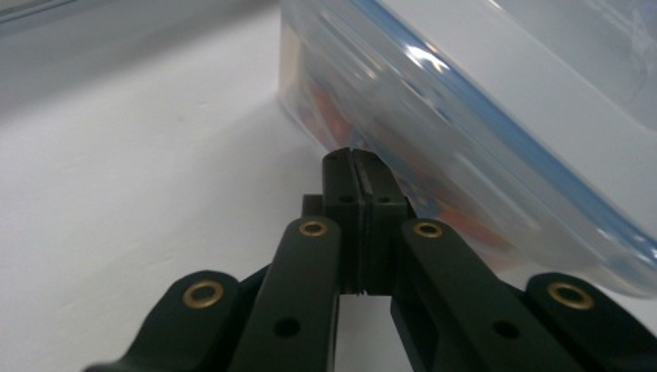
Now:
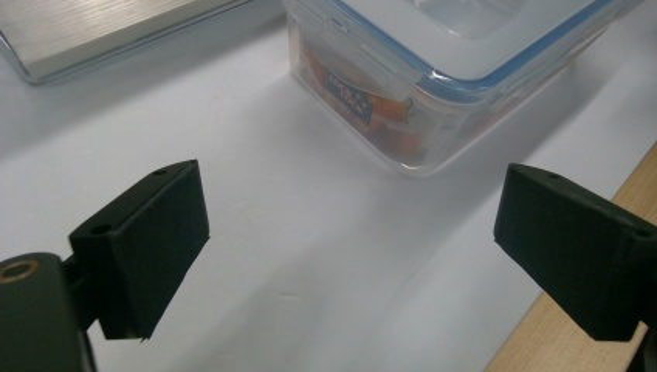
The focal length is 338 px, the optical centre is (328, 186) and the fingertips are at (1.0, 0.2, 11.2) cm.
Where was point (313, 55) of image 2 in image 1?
[330, 100]
